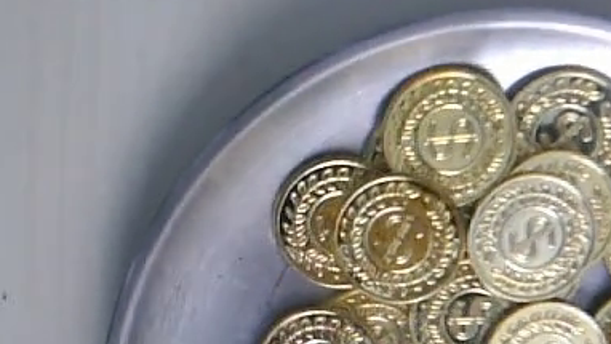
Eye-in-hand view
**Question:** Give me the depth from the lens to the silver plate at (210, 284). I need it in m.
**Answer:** 0.202 m

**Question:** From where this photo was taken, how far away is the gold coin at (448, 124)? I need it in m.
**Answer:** 0.197 m

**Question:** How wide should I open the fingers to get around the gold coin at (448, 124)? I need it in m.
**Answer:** 0.034 m

